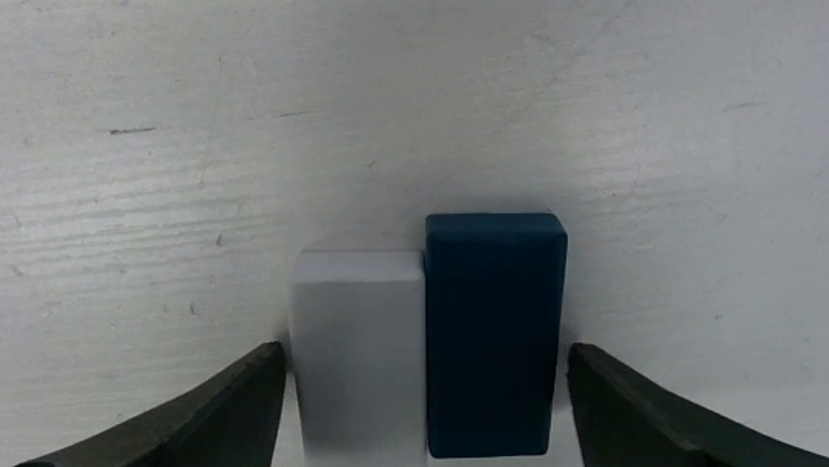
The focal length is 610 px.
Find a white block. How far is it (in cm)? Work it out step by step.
Pixel: (358, 301)
Edge pixels: (293, 359), (424, 359)
Size in the image = 424 - 293 = 131 px
True size: about 2.9 cm
Depth = focal length * true size / size in the image = 610 * 2.9 / 131 = 13.5 cm
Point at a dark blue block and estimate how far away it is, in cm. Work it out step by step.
Pixel: (495, 266)
Edge pixels: (427, 335), (558, 335)
Size in the image = 558 - 427 = 131 px
True size: about 2.9 cm
Depth = focal length * true size / size in the image = 610 * 2.9 / 131 = 13.5 cm
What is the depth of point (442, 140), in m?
0.13
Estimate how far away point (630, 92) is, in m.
0.12
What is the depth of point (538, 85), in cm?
12.4
